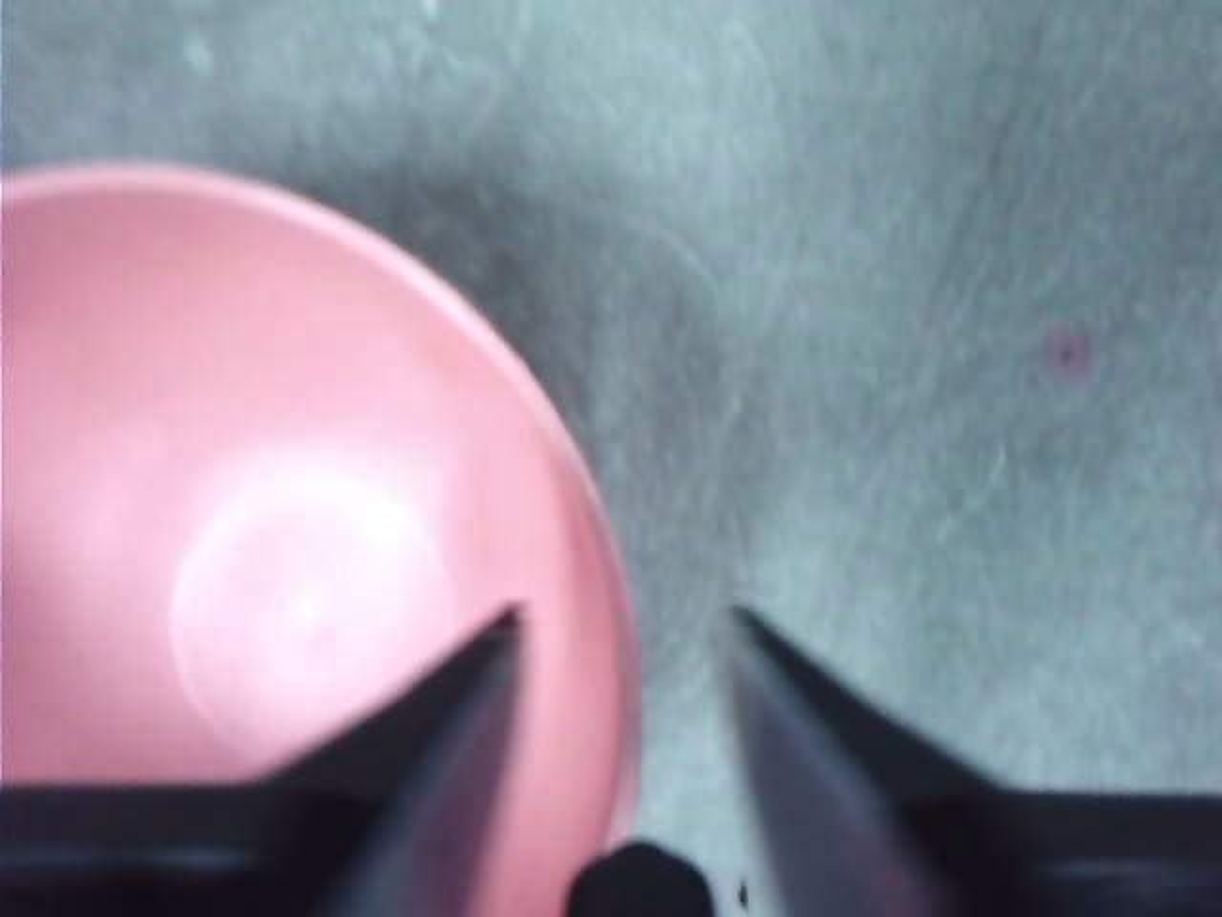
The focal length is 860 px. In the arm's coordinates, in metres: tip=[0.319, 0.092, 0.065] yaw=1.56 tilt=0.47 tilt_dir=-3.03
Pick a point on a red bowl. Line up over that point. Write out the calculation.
Red bowl: pixel (287, 469)
Spot straight below the gripper: (625, 622)
Gap right in the picture ≈ -0.075 m
Gap up in the picture ≈ 0.027 m
Picture right, in the arm's axes = (cos(yaw), sin(yaw)) = (cos(1.56), sin(1.56)) = (0.011, 1.000)
Picture up, in the arm's axes = (-sin(yaw), cos(yaw)) = (-1.000, 0.011)
Move = gap right × picture right + gap up × picture up = -0.075 × (0.011, 1.000) + 0.027 × (-1.000, 0.011) = (-0.028, -0.075) m
New position = tip + move = (0.319, 0.092) + (-0.028, -0.075) = (0.291, 0.017) m
Length of the move = √((-0.028)² + (-0.075)²) = 0.080 m
Lined up before moving (within 0.02 m)? 0.080 ≥ 0.02, so no
